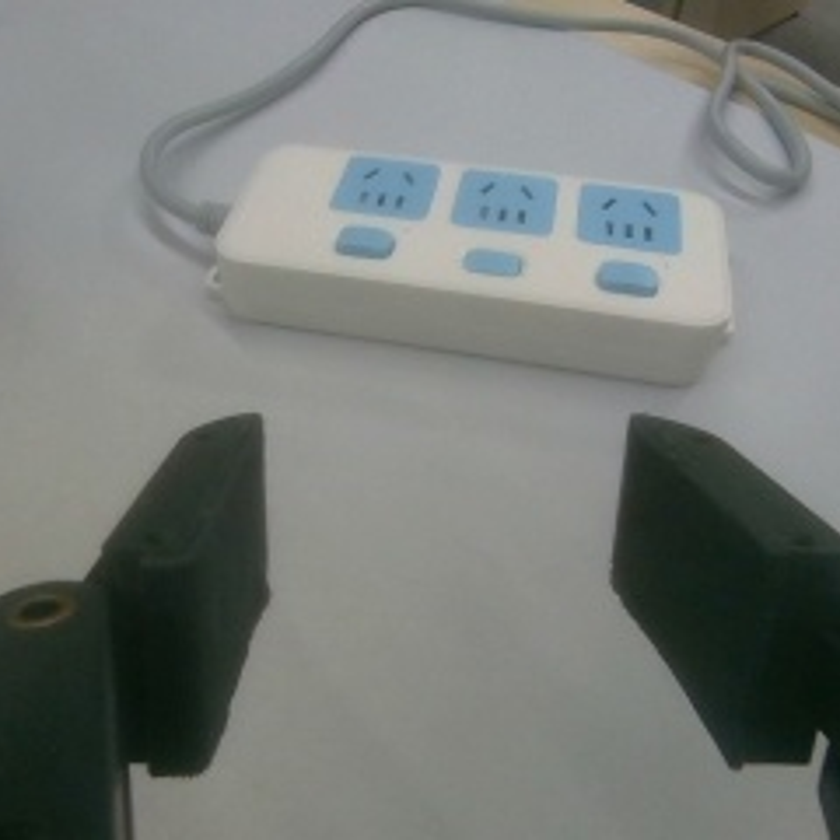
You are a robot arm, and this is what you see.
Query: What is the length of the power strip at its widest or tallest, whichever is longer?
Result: 6.5 inches
